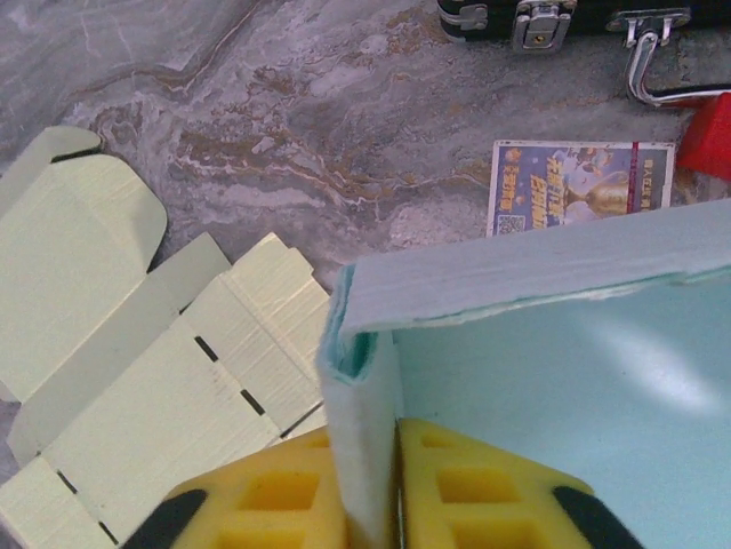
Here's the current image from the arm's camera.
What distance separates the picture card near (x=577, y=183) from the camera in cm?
About 23.1cm from the camera.
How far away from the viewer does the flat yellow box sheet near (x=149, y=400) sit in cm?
29.4cm or so.
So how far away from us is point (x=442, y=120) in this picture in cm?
26.5cm, roughly.
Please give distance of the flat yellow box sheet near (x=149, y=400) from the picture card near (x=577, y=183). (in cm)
~29.2cm
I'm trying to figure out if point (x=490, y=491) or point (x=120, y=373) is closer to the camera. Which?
Point (x=490, y=491) is closer.
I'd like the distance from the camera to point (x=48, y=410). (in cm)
31.5cm or so.
